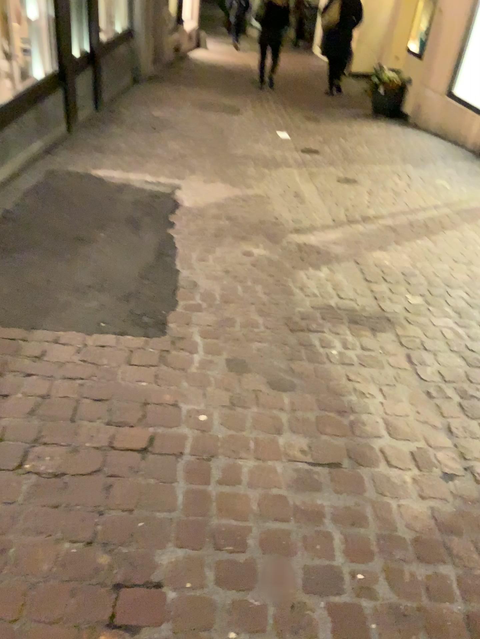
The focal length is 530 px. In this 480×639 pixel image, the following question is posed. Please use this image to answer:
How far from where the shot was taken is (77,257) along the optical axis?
265cm

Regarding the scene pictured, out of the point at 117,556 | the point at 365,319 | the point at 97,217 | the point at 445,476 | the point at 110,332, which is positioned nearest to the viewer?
the point at 117,556

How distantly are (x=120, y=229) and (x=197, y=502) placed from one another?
191cm

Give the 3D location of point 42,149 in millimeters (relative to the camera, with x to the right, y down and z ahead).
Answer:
(-1485, -1232, 4004)

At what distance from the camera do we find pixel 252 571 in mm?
1308

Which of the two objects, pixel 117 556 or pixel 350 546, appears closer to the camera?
pixel 117 556

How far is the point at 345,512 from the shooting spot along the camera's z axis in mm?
1498

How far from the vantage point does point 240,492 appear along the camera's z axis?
1.52 meters

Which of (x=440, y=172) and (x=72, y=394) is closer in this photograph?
(x=72, y=394)

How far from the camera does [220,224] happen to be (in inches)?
128

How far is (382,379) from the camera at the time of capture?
2.07 m

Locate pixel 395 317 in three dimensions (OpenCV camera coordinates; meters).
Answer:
(0.74, 0.02, 2.51)

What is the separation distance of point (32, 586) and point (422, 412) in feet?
4.51

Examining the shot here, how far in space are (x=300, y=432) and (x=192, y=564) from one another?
596 mm

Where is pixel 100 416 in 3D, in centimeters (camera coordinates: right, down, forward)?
(-45, 34, 170)

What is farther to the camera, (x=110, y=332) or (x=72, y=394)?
(x=110, y=332)

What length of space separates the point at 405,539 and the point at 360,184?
11.0ft

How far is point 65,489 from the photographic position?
1.45 metres

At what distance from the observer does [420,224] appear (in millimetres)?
3631

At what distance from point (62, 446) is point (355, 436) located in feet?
3.06

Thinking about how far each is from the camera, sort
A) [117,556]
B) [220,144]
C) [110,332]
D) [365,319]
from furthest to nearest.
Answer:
[220,144] > [365,319] > [110,332] > [117,556]

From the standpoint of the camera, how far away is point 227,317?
2.33m

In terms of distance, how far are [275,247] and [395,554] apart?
6.40 ft
